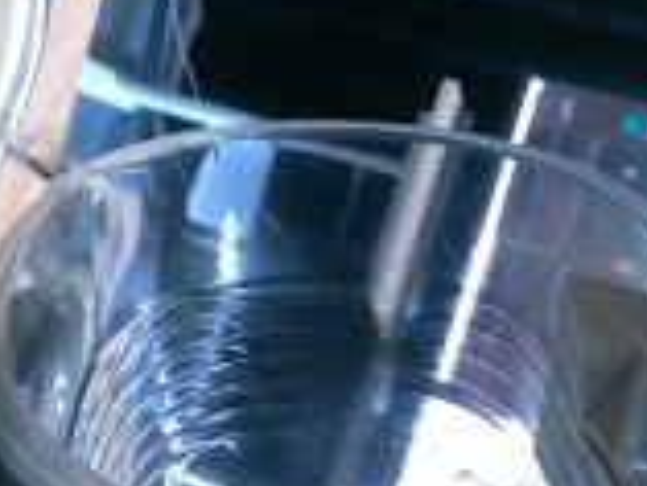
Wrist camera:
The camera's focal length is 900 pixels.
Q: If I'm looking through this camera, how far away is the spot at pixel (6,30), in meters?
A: Maybe 0.18 m.
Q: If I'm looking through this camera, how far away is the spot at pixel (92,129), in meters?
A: Maybe 1.90 m.
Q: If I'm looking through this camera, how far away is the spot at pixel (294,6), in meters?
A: Maybe 2.14 m.
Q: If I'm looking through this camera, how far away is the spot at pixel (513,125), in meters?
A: Maybe 1.76 m.
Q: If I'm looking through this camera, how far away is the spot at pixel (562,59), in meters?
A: Maybe 2.03 m.
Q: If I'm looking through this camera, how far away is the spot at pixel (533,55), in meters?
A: Maybe 2.04 m.
